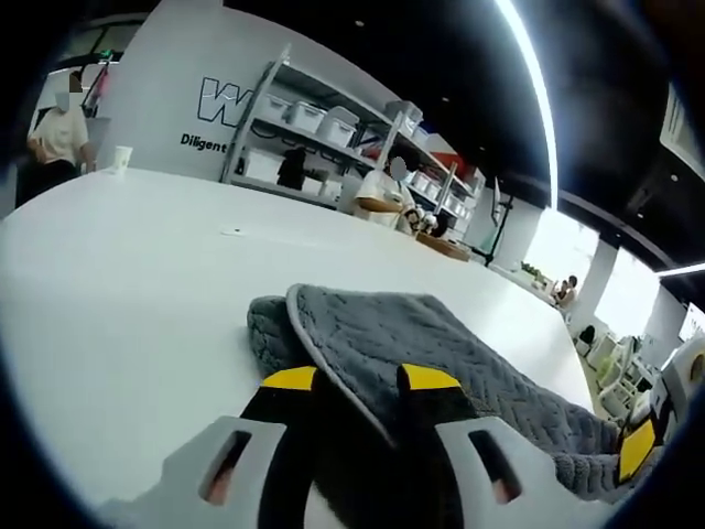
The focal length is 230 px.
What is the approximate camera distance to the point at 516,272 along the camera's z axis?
2817 millimetres

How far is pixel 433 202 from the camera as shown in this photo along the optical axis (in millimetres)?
3439

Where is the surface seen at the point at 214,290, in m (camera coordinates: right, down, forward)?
(-0.126, 0.023, 0.179)

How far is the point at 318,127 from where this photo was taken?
1990mm

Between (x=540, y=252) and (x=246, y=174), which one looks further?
(x=540, y=252)

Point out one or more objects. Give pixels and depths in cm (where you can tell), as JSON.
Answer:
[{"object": "paper cup", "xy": [121, 159]}, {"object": "white table", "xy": [132, 287]}, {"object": "table stand shelves", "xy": [331, 127], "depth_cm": 191.9}, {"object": "grey towel", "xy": [441, 364], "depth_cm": 17.1}]

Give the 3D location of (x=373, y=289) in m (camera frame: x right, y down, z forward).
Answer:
(0.025, 0.036, 0.331)

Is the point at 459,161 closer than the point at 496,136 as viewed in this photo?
No

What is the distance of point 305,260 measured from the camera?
33.7 centimetres

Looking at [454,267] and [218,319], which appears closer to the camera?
[218,319]

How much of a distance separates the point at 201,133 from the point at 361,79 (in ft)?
6.94

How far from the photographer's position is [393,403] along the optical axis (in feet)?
0.37

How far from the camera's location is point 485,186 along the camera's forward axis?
16.544ft

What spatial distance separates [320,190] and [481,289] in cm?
220.9

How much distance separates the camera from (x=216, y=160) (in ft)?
6.34

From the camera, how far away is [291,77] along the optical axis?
5.374 ft

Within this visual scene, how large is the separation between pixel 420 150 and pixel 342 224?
8.602 feet

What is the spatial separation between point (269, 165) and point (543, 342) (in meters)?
2.33
